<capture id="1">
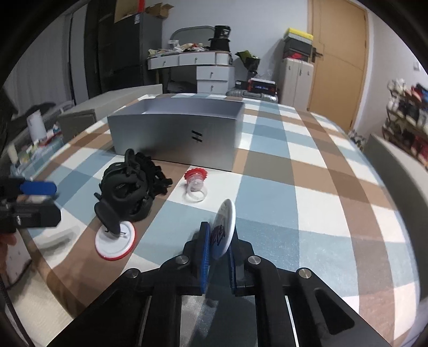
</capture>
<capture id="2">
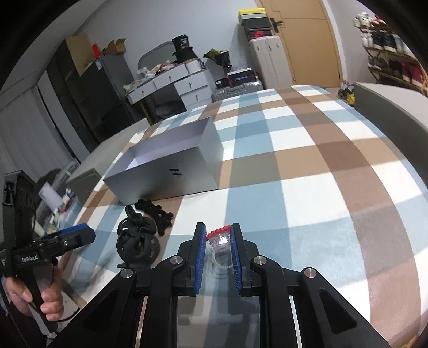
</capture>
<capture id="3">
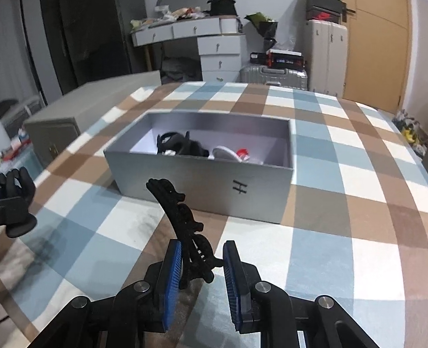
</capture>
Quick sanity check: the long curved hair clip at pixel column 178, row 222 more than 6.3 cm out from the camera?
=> yes
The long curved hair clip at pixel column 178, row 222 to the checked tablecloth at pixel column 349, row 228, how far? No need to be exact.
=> 17 cm
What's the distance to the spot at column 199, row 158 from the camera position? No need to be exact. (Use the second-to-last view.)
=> 18 cm
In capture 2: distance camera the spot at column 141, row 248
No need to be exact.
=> 15 cm
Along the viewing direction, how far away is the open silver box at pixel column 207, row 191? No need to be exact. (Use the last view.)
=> 19 cm
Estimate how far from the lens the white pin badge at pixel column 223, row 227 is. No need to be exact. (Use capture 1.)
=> 10 cm
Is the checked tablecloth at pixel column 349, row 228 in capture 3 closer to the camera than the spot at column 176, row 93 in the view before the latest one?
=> yes
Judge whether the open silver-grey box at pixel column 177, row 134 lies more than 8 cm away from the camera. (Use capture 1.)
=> yes
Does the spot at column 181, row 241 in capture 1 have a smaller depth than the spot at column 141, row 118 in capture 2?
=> yes
